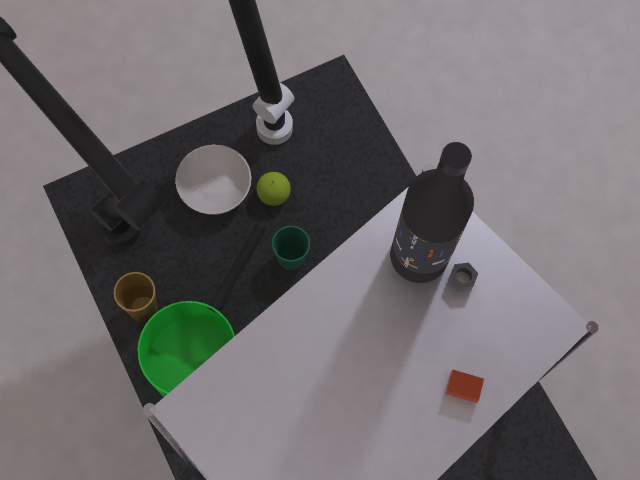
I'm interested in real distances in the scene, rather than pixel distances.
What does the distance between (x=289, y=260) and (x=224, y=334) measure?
184 millimetres

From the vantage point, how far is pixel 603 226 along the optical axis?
8.703 feet

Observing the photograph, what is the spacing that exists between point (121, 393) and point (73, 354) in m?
0.168

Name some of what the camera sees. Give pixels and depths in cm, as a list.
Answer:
- cup [136, 296]: 175.2 cm
- bowl [213, 179]: 184.8 cm

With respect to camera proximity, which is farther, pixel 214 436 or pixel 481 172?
pixel 481 172

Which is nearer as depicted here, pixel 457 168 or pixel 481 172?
pixel 457 168

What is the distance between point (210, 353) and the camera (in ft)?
5.671

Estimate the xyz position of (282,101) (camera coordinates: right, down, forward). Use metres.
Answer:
(-0.070, -0.259, 1.768)

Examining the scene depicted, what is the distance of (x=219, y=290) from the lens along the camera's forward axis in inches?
65.80

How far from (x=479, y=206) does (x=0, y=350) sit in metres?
1.356

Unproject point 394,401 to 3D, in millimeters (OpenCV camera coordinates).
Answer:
(91, 198, 1160)

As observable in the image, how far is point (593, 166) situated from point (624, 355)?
1.816 ft

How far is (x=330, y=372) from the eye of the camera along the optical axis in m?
1.171

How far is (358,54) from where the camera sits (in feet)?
9.265

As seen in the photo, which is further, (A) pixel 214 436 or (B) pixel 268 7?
(B) pixel 268 7

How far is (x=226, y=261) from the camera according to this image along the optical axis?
1795mm

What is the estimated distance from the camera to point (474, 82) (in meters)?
2.801

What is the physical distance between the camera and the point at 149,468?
2.392 meters
